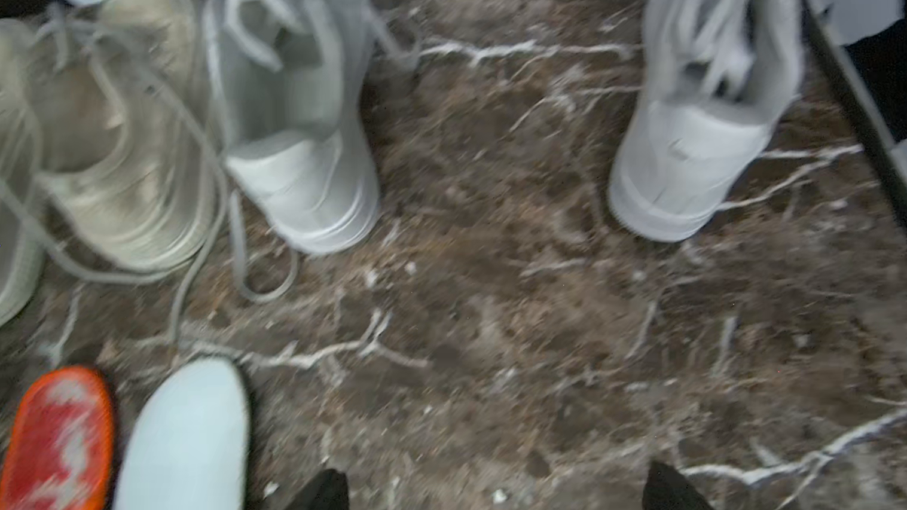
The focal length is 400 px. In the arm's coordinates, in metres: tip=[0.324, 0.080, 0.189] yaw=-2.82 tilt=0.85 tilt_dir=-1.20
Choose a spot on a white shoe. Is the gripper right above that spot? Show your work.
White shoe: at (293, 25)
Going straight down, the gripper lands at: (506, 452)
Gap right in the image ≈ -0.122 m
Gap up in the image ≈ 0.221 m
Image right, in the arm's axes = (cos(yaw), sin(yaw)) = (cos(-2.82), sin(-2.82)) = (-0.949, -0.316)
Image up, in the arm's axes = (-sin(yaw), cos(yaw)) = (0.316, -0.949)
Move = gap right × image right + gap up × image up = -0.122 × (-0.949, -0.316) + 0.221 × (0.316, -0.949) = (0.186, -0.171) m
New position = tip + move = (0.324, 0.080) + (0.186, -0.171) = (0.510, -0.091) m
Distance to move = √(0.186² + (-0.171)²) = 0.253 m
Lined up (within 0.02 m)? 0.253 ≥ 0.02, so no
